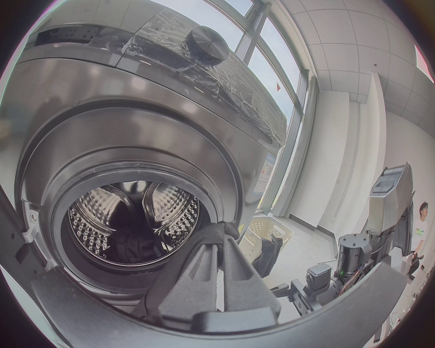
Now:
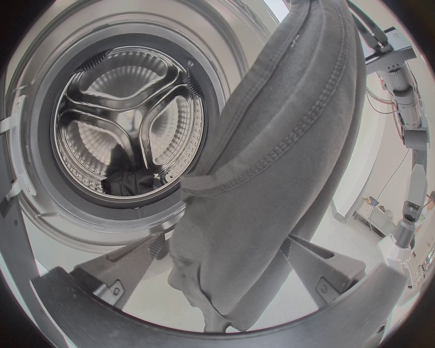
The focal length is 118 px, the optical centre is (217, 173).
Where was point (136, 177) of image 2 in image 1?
[138, 242]
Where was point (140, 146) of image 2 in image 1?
[143, 209]
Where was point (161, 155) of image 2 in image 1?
[162, 212]
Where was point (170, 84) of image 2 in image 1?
hidden
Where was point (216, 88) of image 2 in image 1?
[206, 204]
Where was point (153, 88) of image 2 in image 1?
hidden
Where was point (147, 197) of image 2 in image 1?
[148, 265]
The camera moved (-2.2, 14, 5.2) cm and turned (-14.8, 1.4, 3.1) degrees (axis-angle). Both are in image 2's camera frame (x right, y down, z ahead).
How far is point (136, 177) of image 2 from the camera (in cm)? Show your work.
In image 1: (138, 242)
Lens distortion: too large to triangulate
Depth by eye ≈ 30.2 cm
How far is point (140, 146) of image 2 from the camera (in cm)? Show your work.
In image 1: (143, 209)
Lens distortion: too large to triangulate
Depth by eye ≈ 36.9 cm
